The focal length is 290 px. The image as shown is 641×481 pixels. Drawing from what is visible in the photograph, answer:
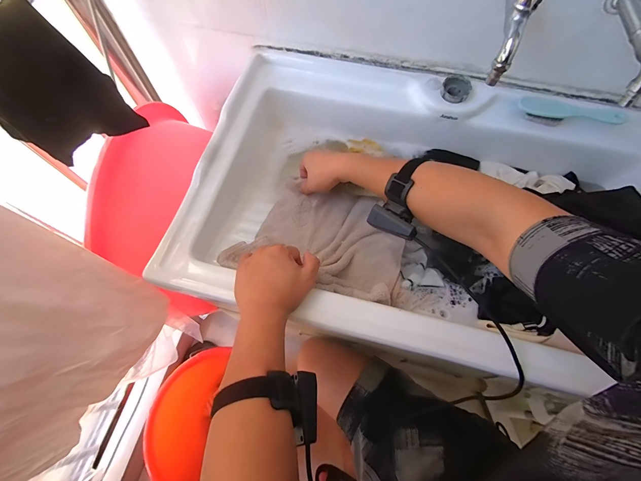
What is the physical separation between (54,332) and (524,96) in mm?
815

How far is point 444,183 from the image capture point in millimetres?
351

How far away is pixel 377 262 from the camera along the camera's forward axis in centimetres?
51.4

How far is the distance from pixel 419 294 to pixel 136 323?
1.534 feet

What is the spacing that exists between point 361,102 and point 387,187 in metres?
0.25

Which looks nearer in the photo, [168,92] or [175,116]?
[175,116]

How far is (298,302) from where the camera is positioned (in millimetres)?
379

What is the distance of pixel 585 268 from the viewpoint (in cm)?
24.0

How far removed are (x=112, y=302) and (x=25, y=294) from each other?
0.11 meters

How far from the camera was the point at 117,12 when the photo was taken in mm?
639

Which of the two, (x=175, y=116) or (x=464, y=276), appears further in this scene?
(x=175, y=116)

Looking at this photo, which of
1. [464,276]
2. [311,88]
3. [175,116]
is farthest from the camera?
[175,116]

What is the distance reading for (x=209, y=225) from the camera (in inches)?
18.58

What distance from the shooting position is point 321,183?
0.48 m

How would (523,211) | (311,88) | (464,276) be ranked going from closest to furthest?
(523,211), (464,276), (311,88)

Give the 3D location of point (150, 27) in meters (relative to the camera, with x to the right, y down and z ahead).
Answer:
(-0.401, -0.503, 0.688)

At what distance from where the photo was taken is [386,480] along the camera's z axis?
1.447 feet

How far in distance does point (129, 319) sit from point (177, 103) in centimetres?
63.8

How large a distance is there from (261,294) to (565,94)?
0.64 metres

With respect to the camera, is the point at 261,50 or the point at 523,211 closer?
the point at 523,211

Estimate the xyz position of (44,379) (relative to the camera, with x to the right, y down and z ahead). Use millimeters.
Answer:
(-360, 181, 380)

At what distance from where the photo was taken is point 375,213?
0.43 m

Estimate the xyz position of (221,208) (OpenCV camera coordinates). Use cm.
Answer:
(-17.0, -5.5, 49.8)
